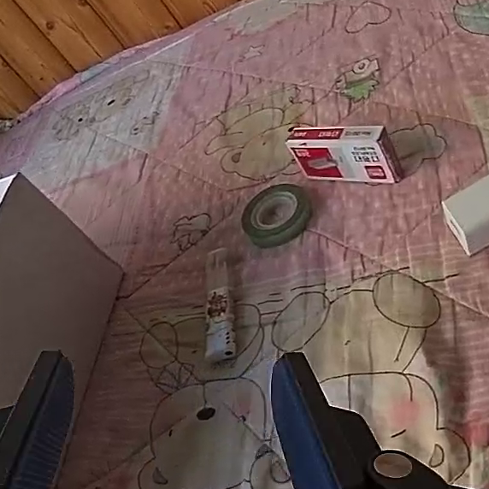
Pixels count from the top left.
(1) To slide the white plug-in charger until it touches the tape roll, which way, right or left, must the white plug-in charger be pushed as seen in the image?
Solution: Left
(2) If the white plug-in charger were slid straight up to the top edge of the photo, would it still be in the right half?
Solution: Yes
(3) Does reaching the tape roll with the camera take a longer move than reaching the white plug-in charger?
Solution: Yes
